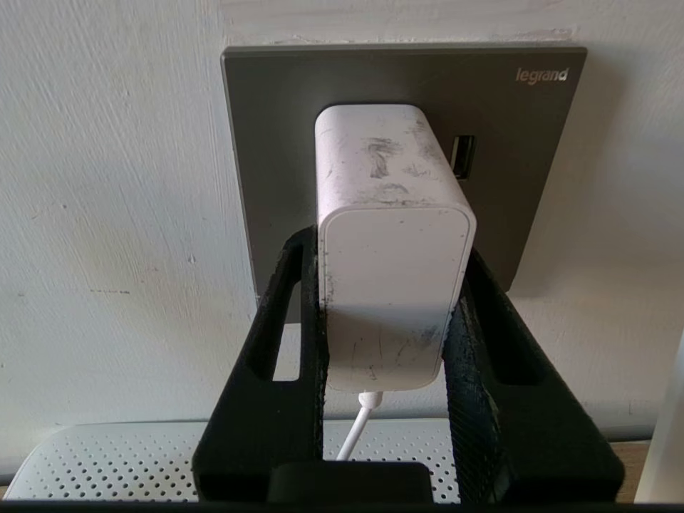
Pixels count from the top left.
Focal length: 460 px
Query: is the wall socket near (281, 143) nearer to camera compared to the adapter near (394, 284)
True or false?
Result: false
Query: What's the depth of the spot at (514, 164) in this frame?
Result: Roughly 130 millimeters from the viewpoint.
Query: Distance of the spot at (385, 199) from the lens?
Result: I'd say 87 millimeters.
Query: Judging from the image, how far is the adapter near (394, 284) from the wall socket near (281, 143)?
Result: ~50 millimeters
